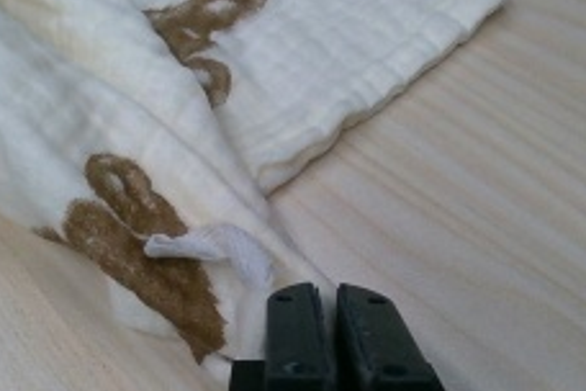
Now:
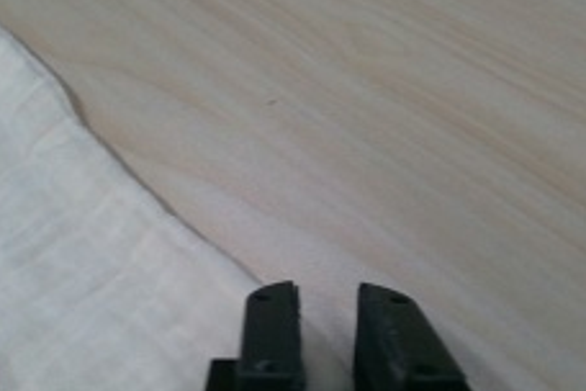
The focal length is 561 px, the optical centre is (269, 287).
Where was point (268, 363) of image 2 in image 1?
on the gripper
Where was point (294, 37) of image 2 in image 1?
out of view
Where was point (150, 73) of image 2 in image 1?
out of view
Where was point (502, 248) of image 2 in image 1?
out of view
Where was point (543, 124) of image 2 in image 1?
out of view
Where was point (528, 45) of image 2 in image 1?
out of view
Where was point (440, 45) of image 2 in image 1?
out of view
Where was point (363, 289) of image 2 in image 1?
on the gripper
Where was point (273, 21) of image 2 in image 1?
out of view
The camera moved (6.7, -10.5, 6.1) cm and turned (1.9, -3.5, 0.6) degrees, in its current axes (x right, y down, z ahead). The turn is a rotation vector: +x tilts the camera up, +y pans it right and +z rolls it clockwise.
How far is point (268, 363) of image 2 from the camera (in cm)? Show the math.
In image 1: it moves with the camera, so can't triangulate
Estimated depth ≈ 7.5 cm
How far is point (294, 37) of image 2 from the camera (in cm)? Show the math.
In image 1: out of view, so can't triangulate
Estimated depth ≈ 16.2 cm
